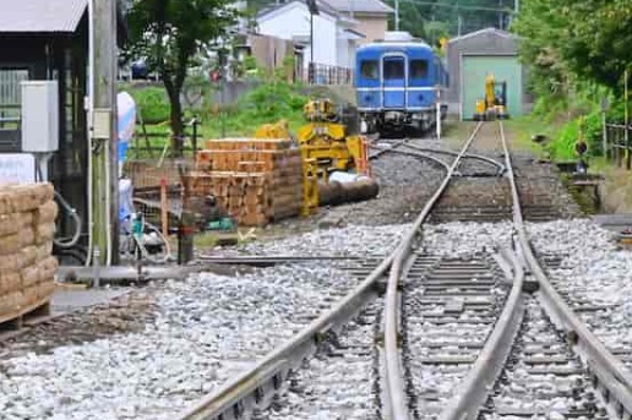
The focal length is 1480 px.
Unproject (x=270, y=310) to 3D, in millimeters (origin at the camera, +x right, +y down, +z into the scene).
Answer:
(-369, 810, 12086)

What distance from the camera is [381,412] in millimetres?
7651

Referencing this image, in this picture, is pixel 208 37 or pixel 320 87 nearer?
pixel 208 37

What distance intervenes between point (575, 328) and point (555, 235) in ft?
28.3

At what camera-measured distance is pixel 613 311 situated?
11.5m

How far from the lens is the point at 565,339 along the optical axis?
1017cm

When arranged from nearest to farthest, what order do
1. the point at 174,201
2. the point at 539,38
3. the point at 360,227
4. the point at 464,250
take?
the point at 464,250
the point at 360,227
the point at 174,201
the point at 539,38

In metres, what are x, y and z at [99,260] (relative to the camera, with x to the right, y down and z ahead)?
(-2.10, 0.48, 14.55)

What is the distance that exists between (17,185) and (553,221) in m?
11.4

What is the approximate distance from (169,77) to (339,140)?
29.9ft

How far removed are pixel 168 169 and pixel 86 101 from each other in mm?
14302

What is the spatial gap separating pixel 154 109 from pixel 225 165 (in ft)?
96.4

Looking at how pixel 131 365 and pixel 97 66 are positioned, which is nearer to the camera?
pixel 131 365

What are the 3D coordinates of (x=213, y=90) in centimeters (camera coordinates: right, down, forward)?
(-404, -475, 5847)

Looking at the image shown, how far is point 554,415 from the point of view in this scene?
7.68m

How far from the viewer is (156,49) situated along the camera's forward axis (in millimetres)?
35658

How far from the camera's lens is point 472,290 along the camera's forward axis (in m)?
13.2

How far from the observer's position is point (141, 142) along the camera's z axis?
38285mm

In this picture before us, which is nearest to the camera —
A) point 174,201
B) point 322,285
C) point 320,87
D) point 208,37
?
point 322,285

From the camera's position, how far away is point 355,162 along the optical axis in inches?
1140

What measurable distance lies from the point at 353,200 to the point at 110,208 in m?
12.6

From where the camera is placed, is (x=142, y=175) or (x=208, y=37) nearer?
(x=142, y=175)

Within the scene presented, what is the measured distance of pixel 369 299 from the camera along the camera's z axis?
41.7 ft
